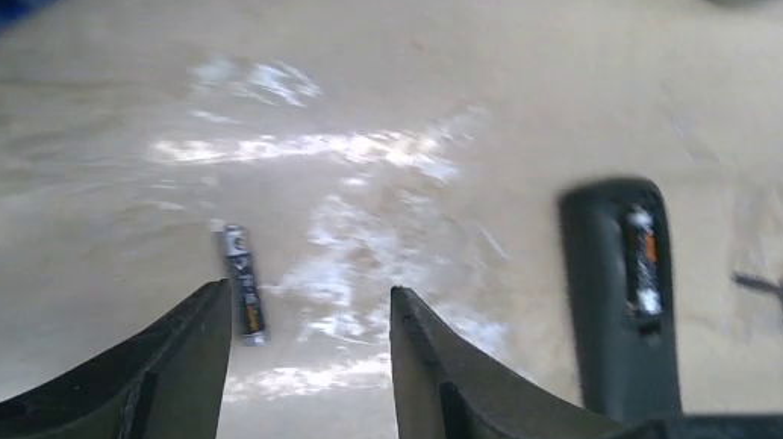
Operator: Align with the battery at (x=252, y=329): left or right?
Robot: left
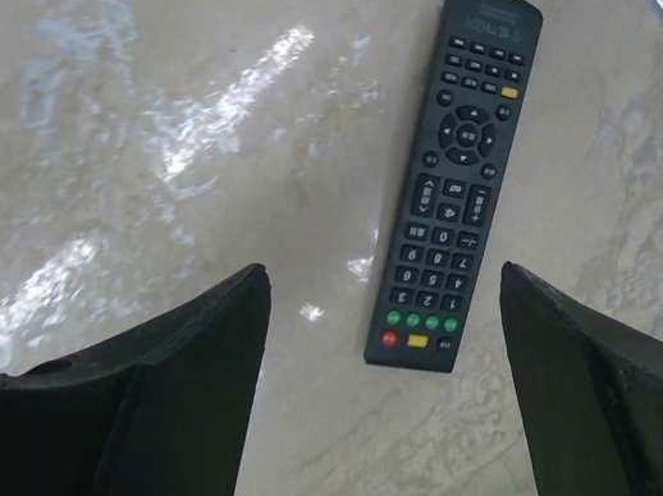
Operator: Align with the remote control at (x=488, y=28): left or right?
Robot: right
